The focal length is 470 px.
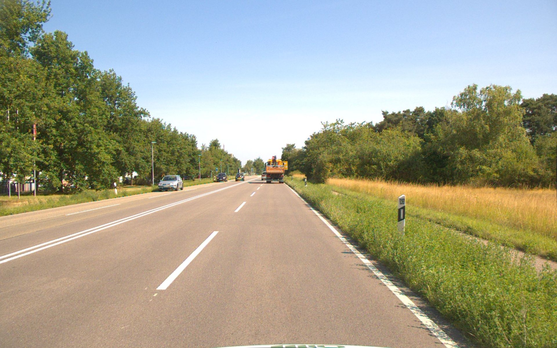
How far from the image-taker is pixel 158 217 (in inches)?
612

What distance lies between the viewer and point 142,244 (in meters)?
9.84

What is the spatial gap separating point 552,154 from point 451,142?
9494 millimetres

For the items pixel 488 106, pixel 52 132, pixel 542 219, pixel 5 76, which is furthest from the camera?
pixel 488 106

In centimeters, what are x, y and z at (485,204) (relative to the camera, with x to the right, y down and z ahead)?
(645, 101, 1492)

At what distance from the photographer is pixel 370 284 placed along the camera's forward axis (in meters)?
6.54

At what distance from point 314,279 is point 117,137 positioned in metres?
53.4

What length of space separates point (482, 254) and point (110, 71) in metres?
60.2

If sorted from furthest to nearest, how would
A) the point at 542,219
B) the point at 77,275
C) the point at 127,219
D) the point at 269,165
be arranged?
the point at 269,165
the point at 127,219
the point at 542,219
the point at 77,275

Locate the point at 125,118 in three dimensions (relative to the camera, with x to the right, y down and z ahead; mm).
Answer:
(-19280, -6116, 57268)

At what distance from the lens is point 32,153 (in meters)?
29.1

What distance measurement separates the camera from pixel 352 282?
6686mm

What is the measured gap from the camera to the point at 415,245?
7094 millimetres

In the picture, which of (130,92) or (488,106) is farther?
(130,92)

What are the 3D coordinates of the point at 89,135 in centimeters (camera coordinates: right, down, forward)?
(-1723, -303, 4173)

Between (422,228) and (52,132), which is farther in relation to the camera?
(52,132)

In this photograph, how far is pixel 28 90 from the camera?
2939cm

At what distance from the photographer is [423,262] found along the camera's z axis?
623 centimetres

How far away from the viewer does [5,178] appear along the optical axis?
31749mm

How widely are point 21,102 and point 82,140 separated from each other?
14274 millimetres

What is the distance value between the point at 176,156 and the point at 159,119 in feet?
21.5

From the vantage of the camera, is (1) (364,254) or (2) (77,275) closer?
(2) (77,275)

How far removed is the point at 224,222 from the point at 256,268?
679cm
